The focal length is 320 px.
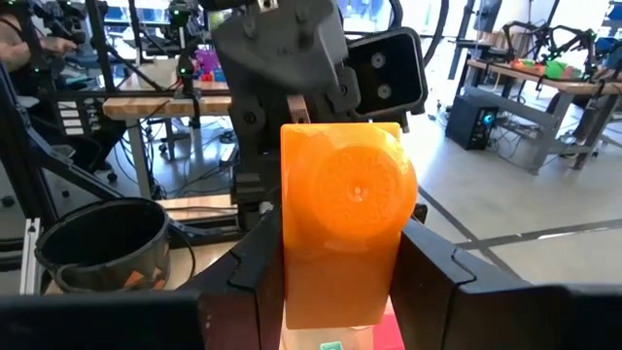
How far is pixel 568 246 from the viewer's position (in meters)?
2.085

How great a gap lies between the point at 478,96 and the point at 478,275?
408.8 centimetres

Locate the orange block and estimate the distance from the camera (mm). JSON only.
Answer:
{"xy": [291, 242], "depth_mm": 78}

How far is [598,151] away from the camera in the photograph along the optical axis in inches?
145.25

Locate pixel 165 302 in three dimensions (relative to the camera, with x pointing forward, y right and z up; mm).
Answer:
(34, -16, -14)

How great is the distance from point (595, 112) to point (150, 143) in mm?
4313

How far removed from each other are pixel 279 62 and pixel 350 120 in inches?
2.26

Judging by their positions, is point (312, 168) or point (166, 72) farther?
point (166, 72)

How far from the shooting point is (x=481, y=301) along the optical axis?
5.3cm

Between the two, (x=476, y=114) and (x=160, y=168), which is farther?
(x=476, y=114)

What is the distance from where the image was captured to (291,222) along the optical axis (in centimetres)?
7.4

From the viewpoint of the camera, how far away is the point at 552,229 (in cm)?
224.4

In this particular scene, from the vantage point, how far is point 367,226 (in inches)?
2.70

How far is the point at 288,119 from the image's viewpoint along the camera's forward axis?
0.167m

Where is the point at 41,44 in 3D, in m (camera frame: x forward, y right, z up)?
(1.404, -1.203, 0.576)

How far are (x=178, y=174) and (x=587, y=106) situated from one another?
12.966ft

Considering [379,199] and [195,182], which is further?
[195,182]

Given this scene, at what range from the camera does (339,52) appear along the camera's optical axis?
0.147 m
